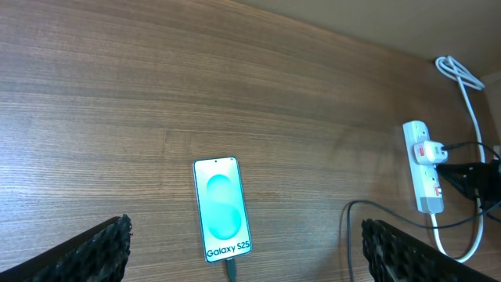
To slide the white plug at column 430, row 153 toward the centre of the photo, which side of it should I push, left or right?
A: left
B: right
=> B
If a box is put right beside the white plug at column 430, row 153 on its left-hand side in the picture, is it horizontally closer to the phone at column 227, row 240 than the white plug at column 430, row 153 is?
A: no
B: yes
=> B
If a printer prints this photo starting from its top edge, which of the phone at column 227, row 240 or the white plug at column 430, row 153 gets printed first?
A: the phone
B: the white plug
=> B
